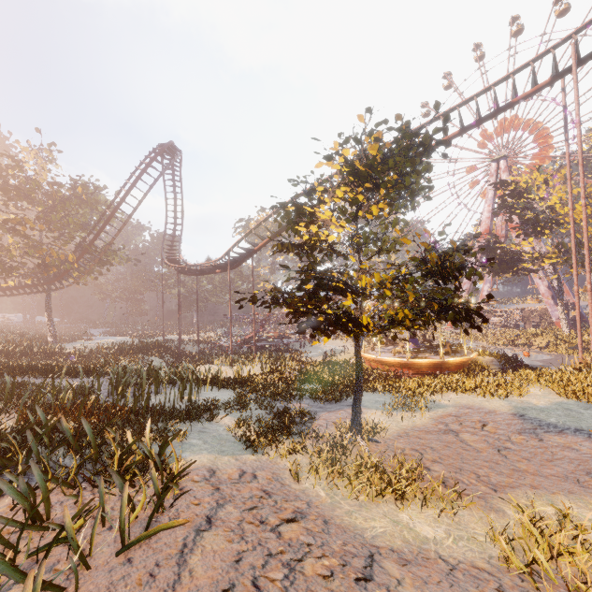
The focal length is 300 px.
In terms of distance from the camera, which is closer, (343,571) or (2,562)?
(2,562)

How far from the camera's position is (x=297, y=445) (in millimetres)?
7019

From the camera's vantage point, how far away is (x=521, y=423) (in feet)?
28.6

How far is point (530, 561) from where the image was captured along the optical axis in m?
3.58

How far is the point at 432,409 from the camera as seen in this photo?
10124mm

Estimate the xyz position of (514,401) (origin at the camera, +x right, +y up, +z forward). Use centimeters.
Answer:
(772, -372, 1056)

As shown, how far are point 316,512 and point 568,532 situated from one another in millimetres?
3404

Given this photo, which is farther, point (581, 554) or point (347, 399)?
point (347, 399)

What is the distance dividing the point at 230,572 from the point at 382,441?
225 inches

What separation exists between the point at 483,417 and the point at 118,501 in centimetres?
974

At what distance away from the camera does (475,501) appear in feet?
17.4

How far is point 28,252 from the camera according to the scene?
1067 inches

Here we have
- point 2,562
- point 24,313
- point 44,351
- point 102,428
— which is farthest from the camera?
point 24,313

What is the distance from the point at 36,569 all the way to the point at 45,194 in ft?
140

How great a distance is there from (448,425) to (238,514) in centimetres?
704

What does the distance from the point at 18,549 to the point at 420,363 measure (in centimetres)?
1855

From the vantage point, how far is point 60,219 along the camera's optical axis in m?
28.5

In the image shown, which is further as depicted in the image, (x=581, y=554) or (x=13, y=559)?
(x=581, y=554)

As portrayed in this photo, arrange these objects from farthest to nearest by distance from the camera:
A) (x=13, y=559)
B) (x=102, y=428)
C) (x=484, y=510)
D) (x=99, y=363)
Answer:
(x=99, y=363), (x=102, y=428), (x=484, y=510), (x=13, y=559)

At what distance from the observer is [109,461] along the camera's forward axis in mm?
4919

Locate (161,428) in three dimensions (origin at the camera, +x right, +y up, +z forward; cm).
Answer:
(-336, -331, 746)

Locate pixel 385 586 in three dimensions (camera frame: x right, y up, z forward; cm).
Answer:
(94, -305, 314)

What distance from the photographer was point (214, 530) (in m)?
3.74
